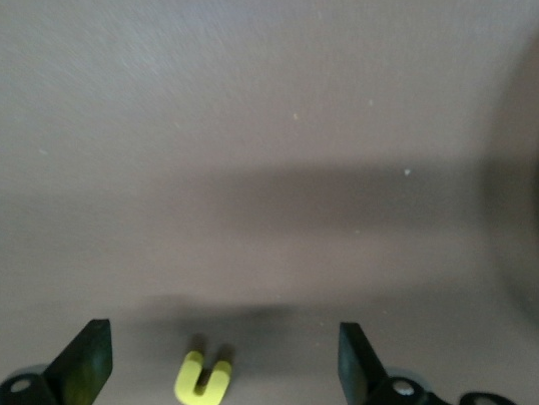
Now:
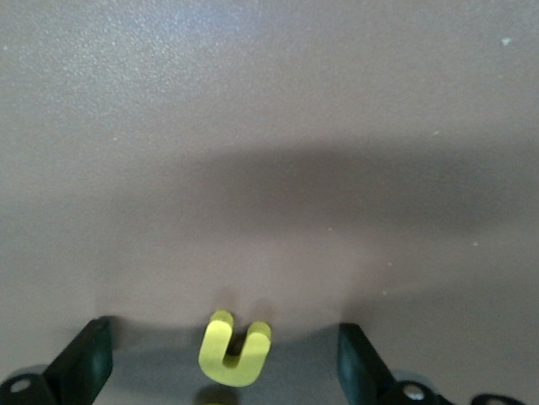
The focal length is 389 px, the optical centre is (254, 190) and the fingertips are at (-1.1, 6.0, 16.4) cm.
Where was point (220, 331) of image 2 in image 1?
[192, 367]
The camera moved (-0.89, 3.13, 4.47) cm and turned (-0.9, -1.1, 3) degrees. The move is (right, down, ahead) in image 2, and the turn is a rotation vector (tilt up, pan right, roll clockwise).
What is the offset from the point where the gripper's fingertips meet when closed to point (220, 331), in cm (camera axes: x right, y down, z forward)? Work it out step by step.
In image 1: (192, 367)
Lens distortion: small
Without the rotation = (192, 367) rotated by (0.9, 1.1, -3) degrees = (209, 362)
Parallax in y = 362 - 331 = 31 px
Pixels from centre = 362 - 190 = 172 px
Depth = (focal length * move down - pixels from centre * move ahead) / parallax = (389 * 3.13 - 172 * 4.47) / 31 = (1217.57 - 768.84) / 31 = 448.73 / 31 = 14.5 cm
Right of the camera = (x - centre x) * depth / focal length = (220 - 254) * 14.5 / 389 = -1.3 cm
Down from the camera = (y - centre y) * depth / focal length = (331 - 190) * 14.5 / 389 = 5.3 cm
Offset = (right, down, depth) - fingertips = (-1.3, 5.3, 14.5) - (-1.1, 6.0, 16.4) = (-0.2, -0.7, -1.9) cm
Between the fingers? yes
